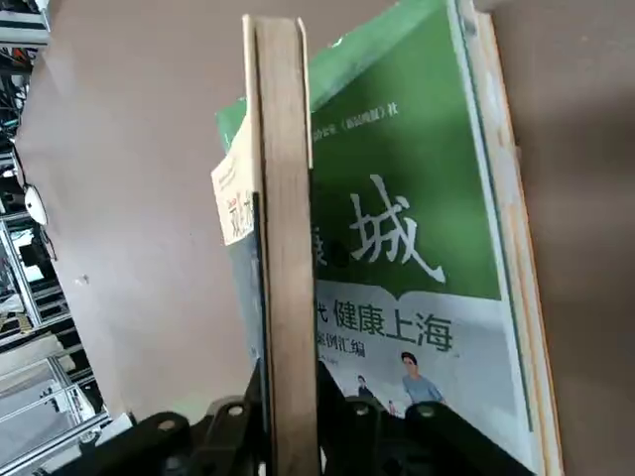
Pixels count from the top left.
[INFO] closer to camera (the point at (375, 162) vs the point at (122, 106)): the point at (375, 162)
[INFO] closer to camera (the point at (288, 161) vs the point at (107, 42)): the point at (288, 161)
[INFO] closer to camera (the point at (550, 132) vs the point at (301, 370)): the point at (301, 370)
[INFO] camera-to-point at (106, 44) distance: 476 millimetres
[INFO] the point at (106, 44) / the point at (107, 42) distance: 6 millimetres
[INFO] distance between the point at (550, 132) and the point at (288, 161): 116 millimetres
